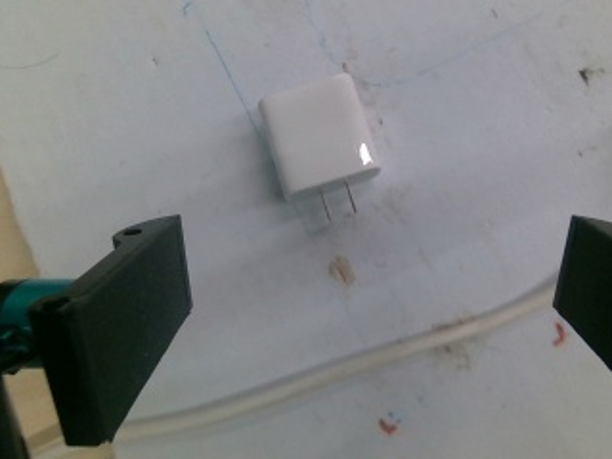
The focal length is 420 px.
### Before I do anything, I need to know how wide the white square plug adapter located at <322, 146> is.
0.05 meters

